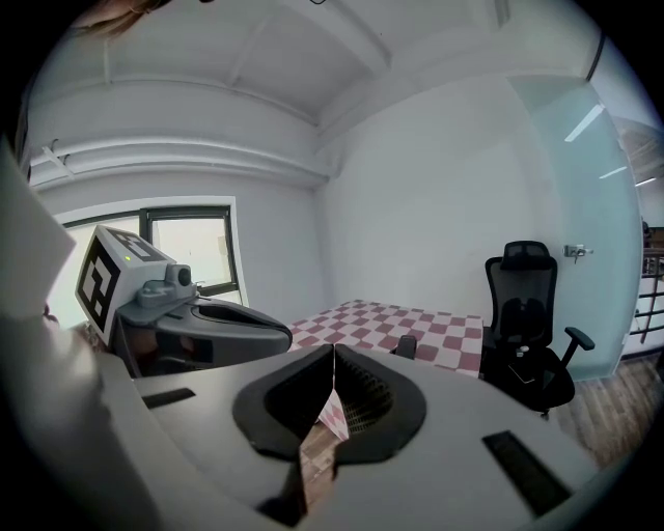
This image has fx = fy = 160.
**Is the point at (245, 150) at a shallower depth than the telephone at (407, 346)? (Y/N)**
N

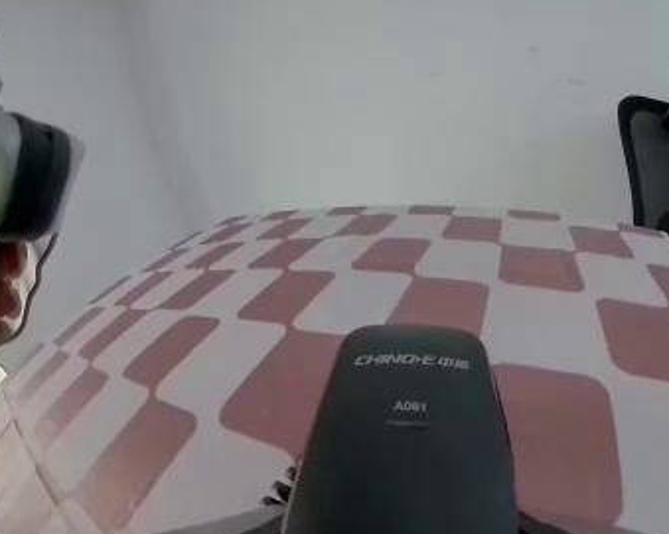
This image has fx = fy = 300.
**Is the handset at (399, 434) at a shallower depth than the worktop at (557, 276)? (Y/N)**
Y

